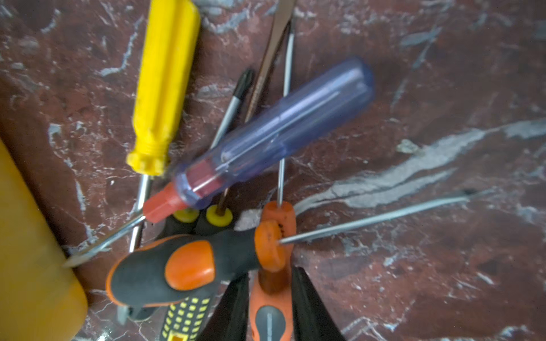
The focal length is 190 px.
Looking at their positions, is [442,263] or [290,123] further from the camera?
[442,263]

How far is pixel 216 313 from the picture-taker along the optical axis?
65 millimetres

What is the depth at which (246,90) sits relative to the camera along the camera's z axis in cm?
8.7

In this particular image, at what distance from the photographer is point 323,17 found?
7.5cm

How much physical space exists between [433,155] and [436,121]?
0.045 ft

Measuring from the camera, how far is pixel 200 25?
8.3 centimetres

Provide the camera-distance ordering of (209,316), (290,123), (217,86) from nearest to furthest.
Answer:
(290,123) < (217,86) < (209,316)

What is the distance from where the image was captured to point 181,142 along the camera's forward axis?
0.102m

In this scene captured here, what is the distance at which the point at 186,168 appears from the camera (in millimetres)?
80

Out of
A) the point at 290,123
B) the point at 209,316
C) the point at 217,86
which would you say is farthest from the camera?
the point at 209,316

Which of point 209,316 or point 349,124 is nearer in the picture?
point 349,124

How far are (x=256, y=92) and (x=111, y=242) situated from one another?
132 millimetres

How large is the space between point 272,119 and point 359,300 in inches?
4.56

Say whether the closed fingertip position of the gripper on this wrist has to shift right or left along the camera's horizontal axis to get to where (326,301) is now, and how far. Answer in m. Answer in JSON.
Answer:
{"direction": "right", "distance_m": 0.036}

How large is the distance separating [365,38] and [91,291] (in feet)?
0.816

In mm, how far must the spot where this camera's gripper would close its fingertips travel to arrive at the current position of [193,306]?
45

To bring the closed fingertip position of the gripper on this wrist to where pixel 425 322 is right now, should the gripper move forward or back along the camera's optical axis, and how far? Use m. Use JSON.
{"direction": "forward", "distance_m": 0.018}

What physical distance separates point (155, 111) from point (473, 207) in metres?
0.147

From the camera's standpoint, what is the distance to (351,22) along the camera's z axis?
0.074 m

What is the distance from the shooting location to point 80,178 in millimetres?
122

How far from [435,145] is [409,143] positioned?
11 millimetres

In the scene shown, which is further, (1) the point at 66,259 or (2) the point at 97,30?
(1) the point at 66,259

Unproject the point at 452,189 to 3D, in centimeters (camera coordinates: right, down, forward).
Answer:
(8.4, 0.9, 8.7)

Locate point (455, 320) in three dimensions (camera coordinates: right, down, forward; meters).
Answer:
(0.107, 0.081, 0.109)

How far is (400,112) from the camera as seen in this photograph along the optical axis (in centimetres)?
8.1

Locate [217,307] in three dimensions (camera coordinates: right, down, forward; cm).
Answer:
(-1.8, 4.6, 6.8)

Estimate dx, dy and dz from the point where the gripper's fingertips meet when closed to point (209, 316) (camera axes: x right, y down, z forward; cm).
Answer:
(-4.2, 4.6, 3.8)
